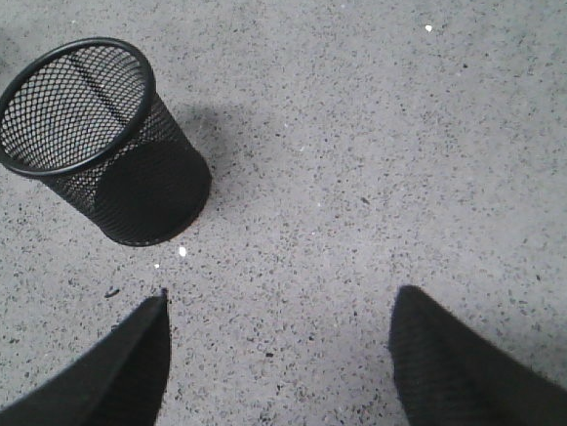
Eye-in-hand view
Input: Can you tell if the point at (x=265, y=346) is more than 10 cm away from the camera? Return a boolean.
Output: True
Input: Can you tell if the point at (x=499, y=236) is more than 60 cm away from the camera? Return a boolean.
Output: False
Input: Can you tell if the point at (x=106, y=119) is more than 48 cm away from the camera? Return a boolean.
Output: False
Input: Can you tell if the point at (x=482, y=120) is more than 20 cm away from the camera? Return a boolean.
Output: True
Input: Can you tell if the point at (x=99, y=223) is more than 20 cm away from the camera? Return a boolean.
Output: True
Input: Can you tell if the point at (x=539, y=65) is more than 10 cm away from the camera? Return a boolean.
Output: True
